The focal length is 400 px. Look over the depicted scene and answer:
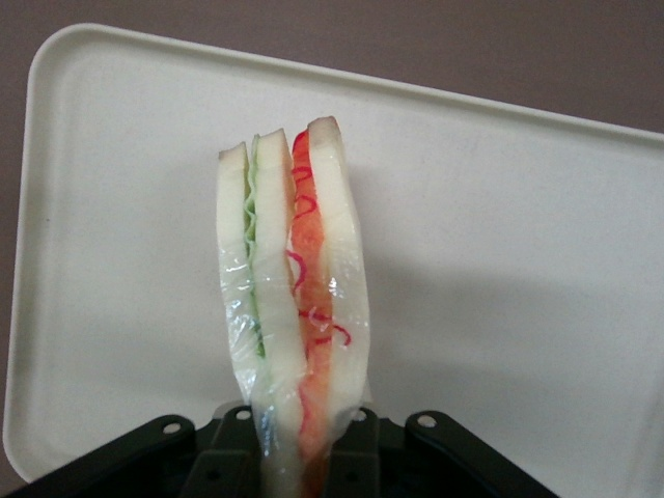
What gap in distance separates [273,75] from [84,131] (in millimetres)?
108

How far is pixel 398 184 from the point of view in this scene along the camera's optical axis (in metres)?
0.214

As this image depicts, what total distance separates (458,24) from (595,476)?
26.3 cm

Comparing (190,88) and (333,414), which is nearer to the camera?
(333,414)

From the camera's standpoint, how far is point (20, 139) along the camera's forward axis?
8.70 inches

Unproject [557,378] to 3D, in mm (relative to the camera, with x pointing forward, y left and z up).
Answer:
(226, -126, -70)

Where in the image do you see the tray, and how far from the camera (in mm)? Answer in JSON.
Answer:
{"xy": [518, 260], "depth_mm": 217}

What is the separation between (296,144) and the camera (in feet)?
0.431

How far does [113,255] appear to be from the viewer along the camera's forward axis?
227 mm

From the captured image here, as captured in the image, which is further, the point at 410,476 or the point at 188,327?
the point at 188,327

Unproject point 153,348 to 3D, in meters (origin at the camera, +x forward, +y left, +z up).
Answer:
(0.235, 0.106, -0.055)

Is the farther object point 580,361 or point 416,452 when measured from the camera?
point 580,361

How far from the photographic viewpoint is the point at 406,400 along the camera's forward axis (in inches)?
9.09

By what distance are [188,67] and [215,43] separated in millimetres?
19

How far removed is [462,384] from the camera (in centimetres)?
22.8

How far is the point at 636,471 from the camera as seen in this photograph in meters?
0.231

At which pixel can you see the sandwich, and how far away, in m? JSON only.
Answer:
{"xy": [292, 311], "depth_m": 0.110}

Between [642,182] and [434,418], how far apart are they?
0.184 metres

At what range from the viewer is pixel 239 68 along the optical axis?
0.209 meters
